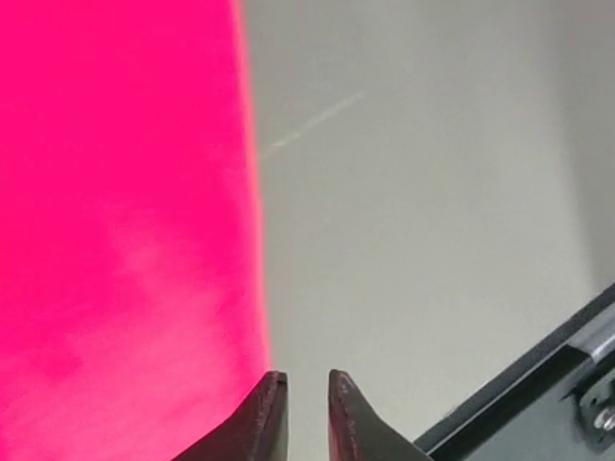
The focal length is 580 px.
> L/R offset to the pink cloth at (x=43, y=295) from the tips?
left 8.8 cm
> The pink cloth is how far from the camera?
19.2 cm
